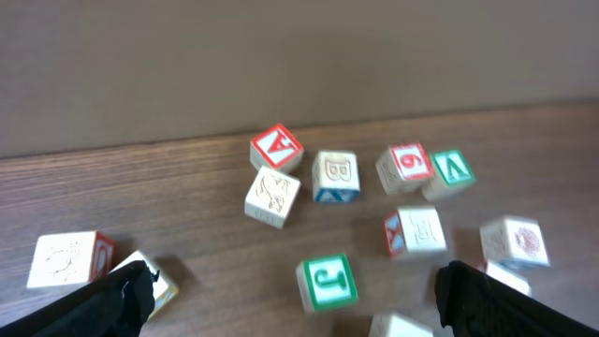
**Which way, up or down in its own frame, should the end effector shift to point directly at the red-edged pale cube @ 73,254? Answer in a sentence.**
In gripper coordinates, pointing straight at the red-edged pale cube @ 73,254 requires the gripper to move down.

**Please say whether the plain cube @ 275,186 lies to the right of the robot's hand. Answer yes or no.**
No.

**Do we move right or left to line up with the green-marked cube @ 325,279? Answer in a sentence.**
Relative to the gripper, the green-marked cube @ 325,279 is on the right.

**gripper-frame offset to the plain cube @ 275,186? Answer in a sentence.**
The hand-frame displacement from the fingertips to the plain cube @ 275,186 is 1.7 cm left, 3.2 cm down and 11.4 cm forward.

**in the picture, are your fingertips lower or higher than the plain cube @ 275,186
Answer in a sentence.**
In the picture, the fingertips appear lower than the plain cube @ 275,186.

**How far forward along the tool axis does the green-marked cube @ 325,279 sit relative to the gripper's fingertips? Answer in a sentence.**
Moving straight along its axis, the tool tip reaches the level of the green-marked cube @ 325,279 after 6.9 cm.

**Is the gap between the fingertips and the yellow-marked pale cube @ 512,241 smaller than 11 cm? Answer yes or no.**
No.

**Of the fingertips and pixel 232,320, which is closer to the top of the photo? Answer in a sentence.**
The fingertips are closer to the top edge than pixel 232,320.

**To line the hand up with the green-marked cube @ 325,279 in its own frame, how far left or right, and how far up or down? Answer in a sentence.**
In the gripper's frame, pointing the fingers straight at the green-marked cube @ 325,279 calls for a shift of 1.6 cm right and 7.2 cm down.

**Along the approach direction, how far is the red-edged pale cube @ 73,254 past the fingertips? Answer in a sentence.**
Counting only the direction the gripper points, the red-edged pale cube @ 73,254 is ahead of the jaw tips by 6.3 cm.

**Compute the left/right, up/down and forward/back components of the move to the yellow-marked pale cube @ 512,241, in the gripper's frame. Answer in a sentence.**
Measured from the fingertips in the gripper frame, the yellow-marked pale cube @ 512,241 lies 15.6 cm right, 7.4 cm down and 10.5 cm forward.

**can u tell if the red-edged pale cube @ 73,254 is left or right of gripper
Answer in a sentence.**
Relative to the end effector, the red-edged pale cube @ 73,254 falls on the left.

